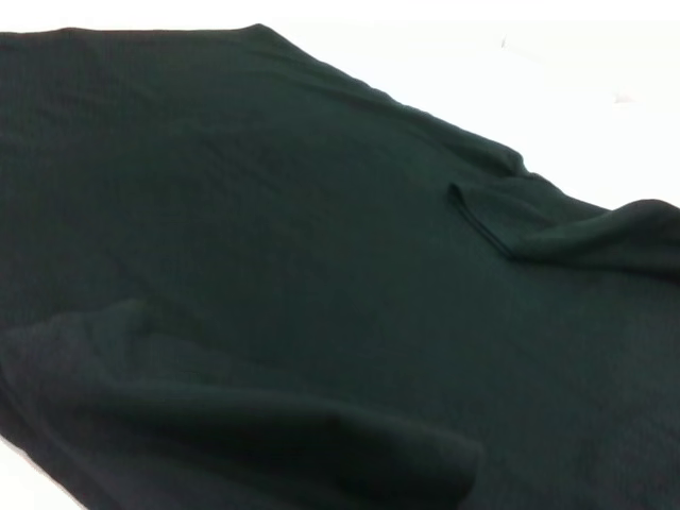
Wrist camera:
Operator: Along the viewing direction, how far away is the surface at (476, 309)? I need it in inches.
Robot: 15.3 inches
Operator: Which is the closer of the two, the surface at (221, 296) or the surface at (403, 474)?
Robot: the surface at (403, 474)
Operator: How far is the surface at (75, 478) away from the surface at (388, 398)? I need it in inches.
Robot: 5.5 inches
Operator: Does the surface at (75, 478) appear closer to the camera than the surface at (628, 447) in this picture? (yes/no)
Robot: yes
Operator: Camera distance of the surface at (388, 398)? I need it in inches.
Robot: 12.3 inches
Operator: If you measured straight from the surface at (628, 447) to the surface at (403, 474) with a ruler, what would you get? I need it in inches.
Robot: 4.8 inches
